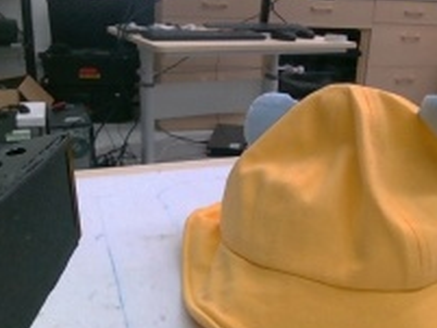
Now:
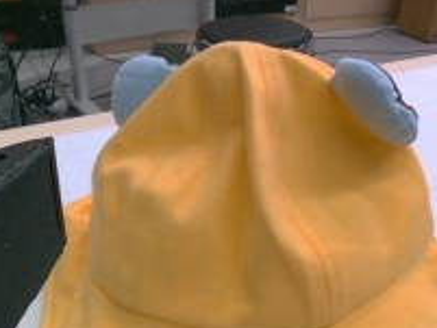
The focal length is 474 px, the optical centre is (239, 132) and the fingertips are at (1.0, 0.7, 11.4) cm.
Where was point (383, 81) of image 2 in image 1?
out of view
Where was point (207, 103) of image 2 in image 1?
[324, 125]
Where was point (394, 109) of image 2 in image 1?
out of view
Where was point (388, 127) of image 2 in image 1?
out of view
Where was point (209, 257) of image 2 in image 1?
[329, 228]
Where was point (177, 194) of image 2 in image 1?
[303, 184]
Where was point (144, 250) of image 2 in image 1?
[278, 223]
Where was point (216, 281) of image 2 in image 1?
[334, 247]
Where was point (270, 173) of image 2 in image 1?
[376, 171]
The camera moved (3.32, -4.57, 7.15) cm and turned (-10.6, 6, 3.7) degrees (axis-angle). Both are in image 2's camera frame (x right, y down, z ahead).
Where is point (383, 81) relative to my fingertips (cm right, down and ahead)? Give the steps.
Same point in image 1: out of view, so can't triangulate
Depth ≈ 18.1 cm
Right of the camera = (x - centre x) × depth / focal length = (383 - 239) × 18.1 / 474 = 5.5 cm
Down from the camera = (y - centre y) × depth / focal length = (81 - 132) × 18.1 / 474 = -1.9 cm
Offset = (right, down, depth) - fingertips = (5.5, -1.9, 18.1) - (1.0, 0.7, 11.4) = (4.5, -2.6, 6.7) cm
Between the fingers? no
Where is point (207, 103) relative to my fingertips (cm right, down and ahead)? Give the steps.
Same point in image 1: (324, 125)
Lens distortion: small
With the camera's turn undone = (324, 125) rotated by (10.6, -6, -3.7) degrees = (271, 33)
Shift in y = 33 - 103 = -70 px
Pixels from centre = 33 - 132 = -99 px
Depth = (focal length × move down - pixels from centre × move ahead) / shift = (474 × (-4.57) - (-99) × 7.15) / (-70) = (-2166.18 - (-707.85)) / (-70) = -1458.33 / (-70) = 20.8 cm
Right of the camera = (x - centre x) × depth / focal length = (207 - 239) × 20.8 / 474 = -1.4 cm
Down from the camera = (y - centre y) × depth / focal length = (103 - 132) × 20.8 / 474 = -1.3 cm
Offset = (right, down, depth) - fingertips = (-1.4, -1.3, 20.8) - (1.0, 0.7, 11.4) = (-2.4, -2.0, 9.4) cm
Between the fingers? no
